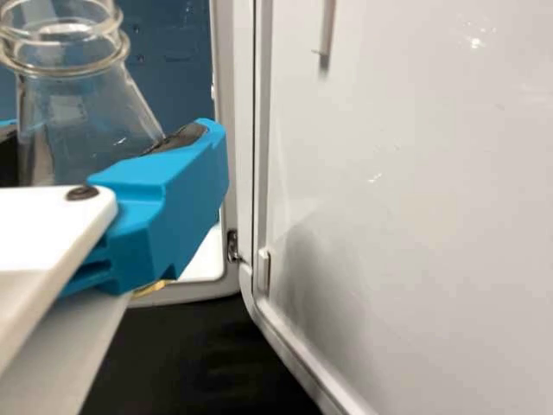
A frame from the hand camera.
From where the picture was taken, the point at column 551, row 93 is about 10 cm away.
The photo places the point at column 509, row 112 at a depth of 12 cm.
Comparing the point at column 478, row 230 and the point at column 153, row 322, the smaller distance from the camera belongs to the point at column 478, row 230.
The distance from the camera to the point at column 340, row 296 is 21 cm.
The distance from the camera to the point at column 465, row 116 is 13 cm.
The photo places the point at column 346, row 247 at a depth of 20 cm.
